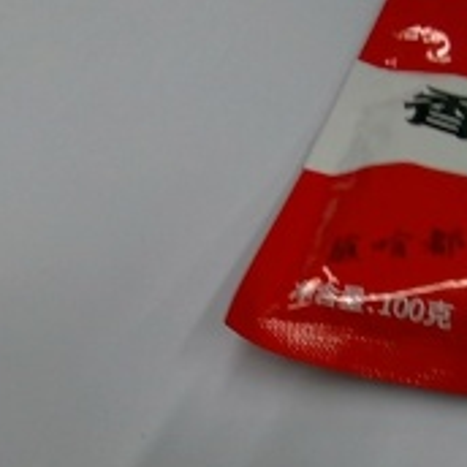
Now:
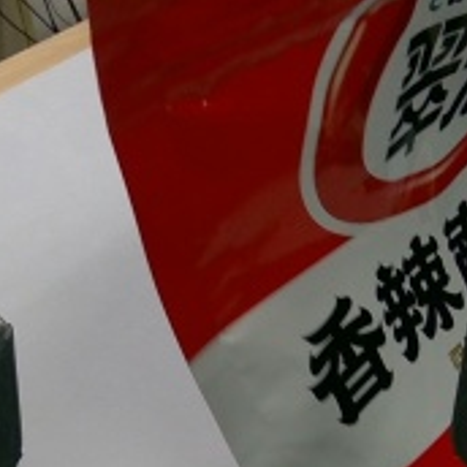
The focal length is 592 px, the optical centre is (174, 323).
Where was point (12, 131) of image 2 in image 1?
out of view
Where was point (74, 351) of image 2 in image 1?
out of view
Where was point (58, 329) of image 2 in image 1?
out of view
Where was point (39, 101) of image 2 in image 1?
out of view
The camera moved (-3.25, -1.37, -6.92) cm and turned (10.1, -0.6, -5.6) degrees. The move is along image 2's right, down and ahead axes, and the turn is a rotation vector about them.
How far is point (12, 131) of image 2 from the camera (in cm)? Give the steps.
Match in image 1: out of view, so can't triangulate
Depth by eye ≈ 40.0 cm
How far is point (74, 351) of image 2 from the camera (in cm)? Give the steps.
Match in image 1: out of view, so can't triangulate
Depth by eye ≈ 26.5 cm
